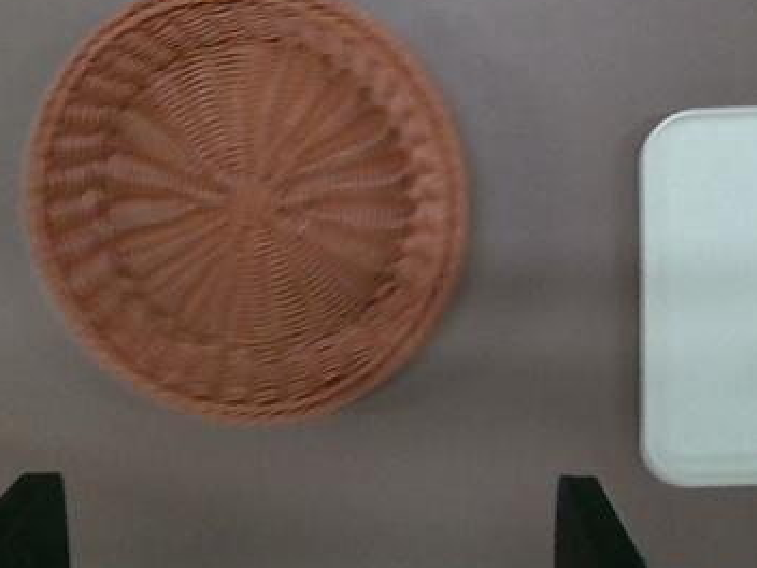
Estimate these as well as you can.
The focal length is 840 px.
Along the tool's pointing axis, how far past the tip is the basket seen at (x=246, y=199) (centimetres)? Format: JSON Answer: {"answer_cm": 42.5}
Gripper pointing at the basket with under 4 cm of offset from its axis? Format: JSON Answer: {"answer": false}
